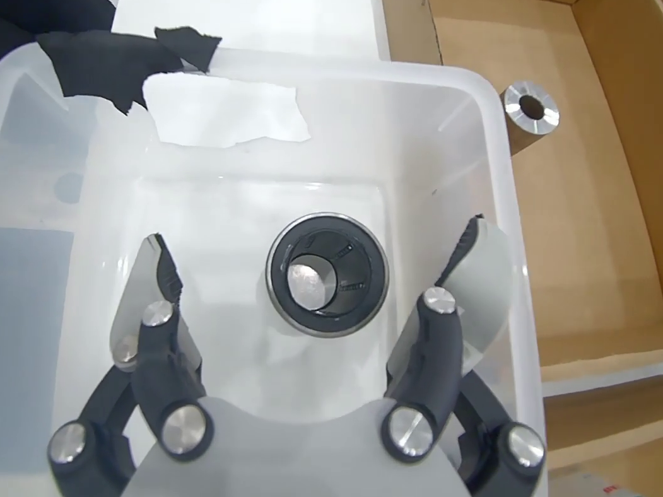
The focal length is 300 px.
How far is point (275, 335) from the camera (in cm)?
18.2
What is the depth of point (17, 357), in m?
0.116
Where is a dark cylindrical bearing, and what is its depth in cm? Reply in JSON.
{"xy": [319, 284], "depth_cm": 18.7}
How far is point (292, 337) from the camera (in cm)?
18.2
